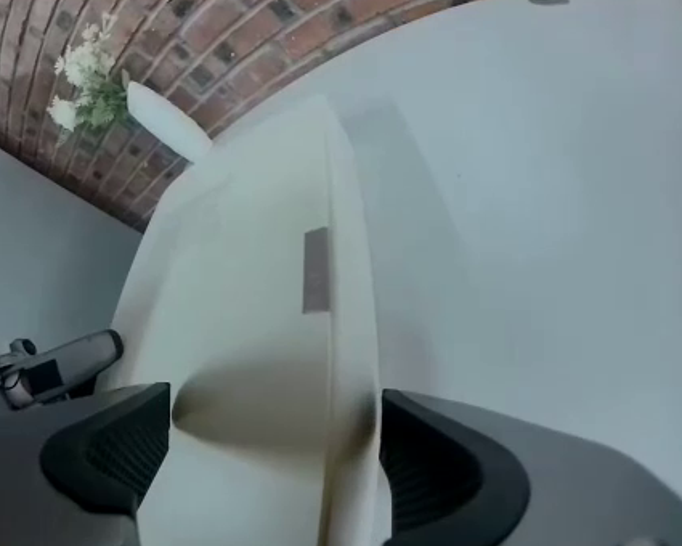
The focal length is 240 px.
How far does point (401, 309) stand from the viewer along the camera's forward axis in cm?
15.8

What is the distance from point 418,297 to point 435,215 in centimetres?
6.0

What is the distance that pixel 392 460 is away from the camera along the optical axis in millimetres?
70

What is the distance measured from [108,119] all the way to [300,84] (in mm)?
360

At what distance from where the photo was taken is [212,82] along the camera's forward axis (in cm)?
34.4

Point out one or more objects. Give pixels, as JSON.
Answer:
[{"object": "box", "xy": [260, 273]}]

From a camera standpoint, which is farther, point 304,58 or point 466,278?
point 304,58

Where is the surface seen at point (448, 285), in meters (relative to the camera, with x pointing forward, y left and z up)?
(0.152, -0.067, -0.007)

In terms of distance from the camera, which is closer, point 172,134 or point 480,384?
point 480,384

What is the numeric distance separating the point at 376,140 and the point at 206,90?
382 mm

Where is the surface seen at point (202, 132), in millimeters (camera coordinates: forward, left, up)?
(391, 259, 288)

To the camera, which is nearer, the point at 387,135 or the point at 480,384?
the point at 480,384

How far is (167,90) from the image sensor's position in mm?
330

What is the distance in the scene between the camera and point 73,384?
9.6cm

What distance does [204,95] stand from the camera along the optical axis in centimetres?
36.2

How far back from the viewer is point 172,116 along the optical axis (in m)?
0.330

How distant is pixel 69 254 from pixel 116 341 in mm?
627

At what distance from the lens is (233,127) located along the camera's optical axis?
412mm
